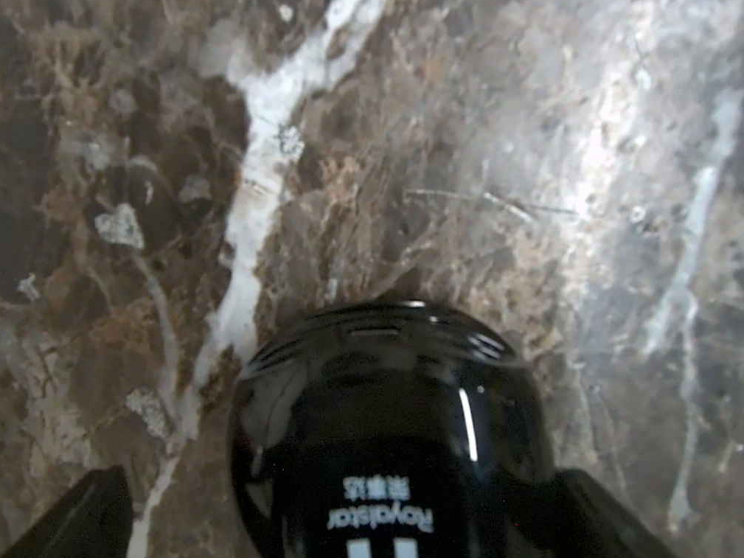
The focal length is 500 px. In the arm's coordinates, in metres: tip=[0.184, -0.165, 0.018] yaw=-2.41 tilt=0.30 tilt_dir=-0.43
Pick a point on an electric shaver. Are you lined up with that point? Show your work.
Electric shaver: at (386, 383)
Going straight down, the gripper lands at: (338, 491)
Gap right in the image ≈ 0.010 m
Gap up in the image ≈ 0.029 m
Image right, in the arm's axes = (cos(yaw), sin(yaw)) = (cos(-2.41), sin(-2.41)) = (-0.744, -0.668)
Image up, in the arm's axes = (-sin(yaw), cos(yaw)) = (0.668, -0.744)
Move = gap right * image right + gap up * image up = 0.010 * (-0.744, -0.668) + 0.029 * (0.668, -0.744) = (0.012, -0.028) m
Target = tip + move = (0.184, -0.165) + (0.012, -0.028) = (0.196, -0.193) m
Distance to move = sqrt(0.012^2 + (-0.028)^2) = 0.030 m
Lined up (within 0.02 m)? 0.030 >= 0.02, so no
